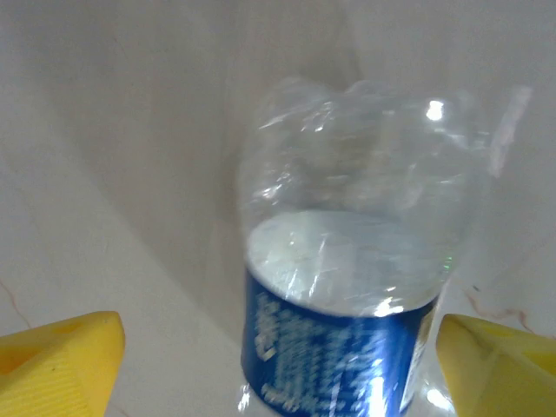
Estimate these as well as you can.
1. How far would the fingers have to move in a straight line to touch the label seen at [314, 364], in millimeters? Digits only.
12
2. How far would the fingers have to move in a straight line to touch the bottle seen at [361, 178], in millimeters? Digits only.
60
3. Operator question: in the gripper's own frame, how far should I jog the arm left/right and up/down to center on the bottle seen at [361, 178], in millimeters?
29 to the right; 27 up
